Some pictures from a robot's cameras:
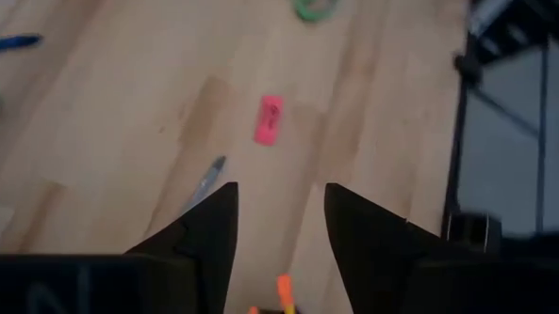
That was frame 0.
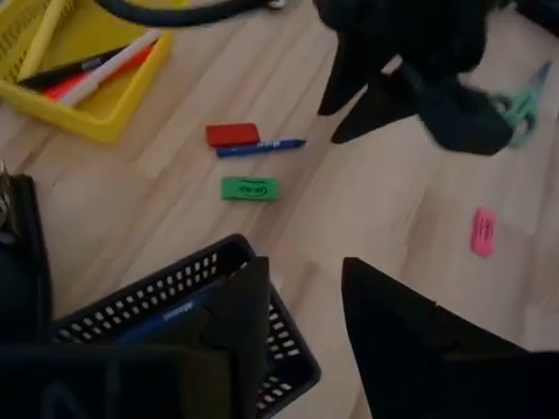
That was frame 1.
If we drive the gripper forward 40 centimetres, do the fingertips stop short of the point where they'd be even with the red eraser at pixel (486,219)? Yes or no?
no
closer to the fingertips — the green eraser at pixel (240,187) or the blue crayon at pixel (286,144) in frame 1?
the green eraser
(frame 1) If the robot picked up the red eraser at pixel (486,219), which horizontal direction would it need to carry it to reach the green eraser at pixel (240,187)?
left
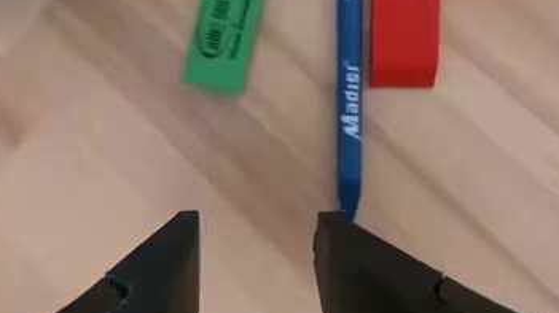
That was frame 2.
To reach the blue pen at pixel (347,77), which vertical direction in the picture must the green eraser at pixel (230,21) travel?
down
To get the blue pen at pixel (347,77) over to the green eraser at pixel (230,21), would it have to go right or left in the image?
left
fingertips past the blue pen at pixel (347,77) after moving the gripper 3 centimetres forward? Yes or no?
no
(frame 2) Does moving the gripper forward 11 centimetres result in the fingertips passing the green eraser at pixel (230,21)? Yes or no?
yes
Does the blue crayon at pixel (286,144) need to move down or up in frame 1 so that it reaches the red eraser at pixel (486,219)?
down
